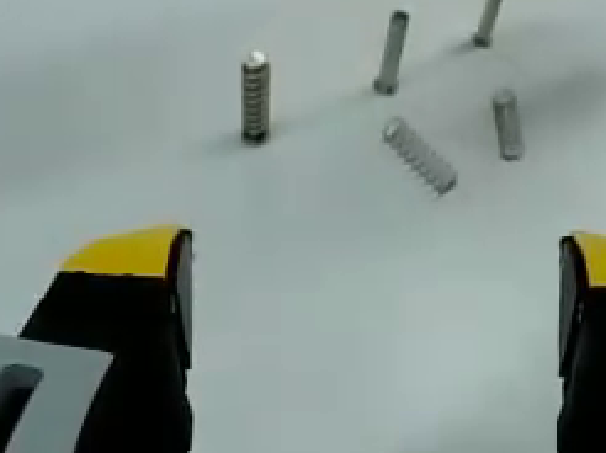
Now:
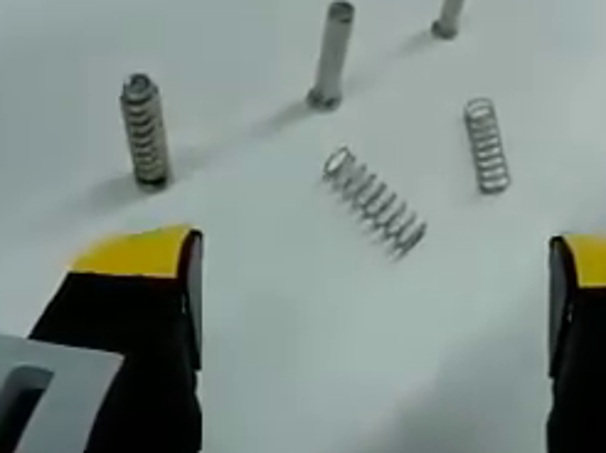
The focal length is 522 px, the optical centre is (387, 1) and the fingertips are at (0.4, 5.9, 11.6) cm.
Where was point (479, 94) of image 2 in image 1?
[504, 87]
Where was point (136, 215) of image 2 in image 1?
[239, 161]
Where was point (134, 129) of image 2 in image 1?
[247, 93]
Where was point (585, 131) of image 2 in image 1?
[604, 128]
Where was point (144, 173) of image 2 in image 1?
[250, 129]
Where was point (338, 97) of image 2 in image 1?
[396, 84]
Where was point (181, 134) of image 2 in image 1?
[273, 107]
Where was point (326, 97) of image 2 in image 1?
[387, 84]
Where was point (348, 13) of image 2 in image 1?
[404, 20]
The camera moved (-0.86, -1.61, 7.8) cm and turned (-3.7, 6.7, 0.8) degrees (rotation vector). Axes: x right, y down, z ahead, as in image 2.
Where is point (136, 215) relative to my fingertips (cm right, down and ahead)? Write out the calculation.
In image 1: (239, 161)
Lens distortion: too large to triangulate
Estimated depth: about 18.3 cm
Right of the camera: about -10.2 cm
Down from the camera: about 8.7 cm
Offset = (right, down, depth) - fingertips = (-10.2, 8.7, 18.3) - (0.4, 5.9, 11.6) = (-10.6, 2.8, 6.7) cm
Is that point where the fingertips would close? no
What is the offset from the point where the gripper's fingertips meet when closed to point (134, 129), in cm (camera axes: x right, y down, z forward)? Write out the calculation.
In image 1: (247, 93)
Lens distortion: too large to triangulate
Estimated depth: about 17.2 cm
Right of the camera: about -9.3 cm
Down from the camera: about 4.7 cm
Offset = (right, down, depth) - fingertips = (-9.3, 4.7, 17.2) - (0.4, 5.9, 11.6) = (-9.7, -1.2, 5.6) cm
Is that point where the fingertips would close? no
